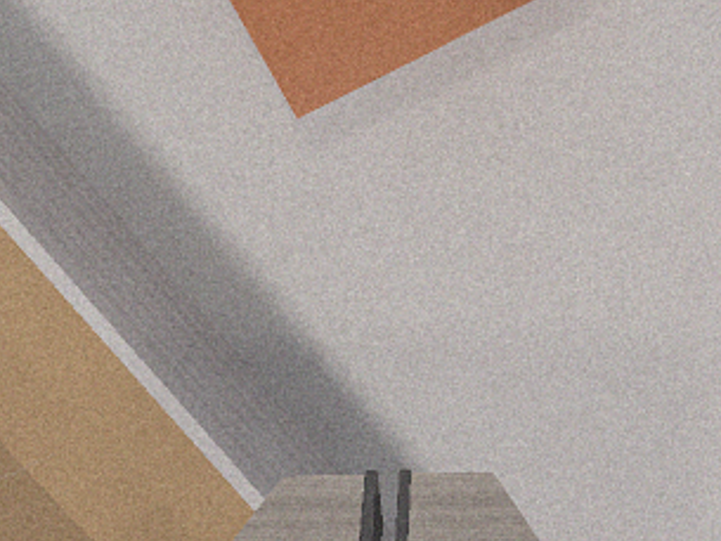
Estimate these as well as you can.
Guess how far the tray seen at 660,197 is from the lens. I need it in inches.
Approximately 7.7 in.
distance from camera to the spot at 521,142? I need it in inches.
Approximately 7.8 in.
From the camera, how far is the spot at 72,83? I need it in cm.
Approximately 21.2 cm.
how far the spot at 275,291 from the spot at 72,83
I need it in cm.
Approximately 4.6 cm.
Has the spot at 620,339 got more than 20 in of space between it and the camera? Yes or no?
No.
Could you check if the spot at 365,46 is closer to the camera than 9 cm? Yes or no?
No.
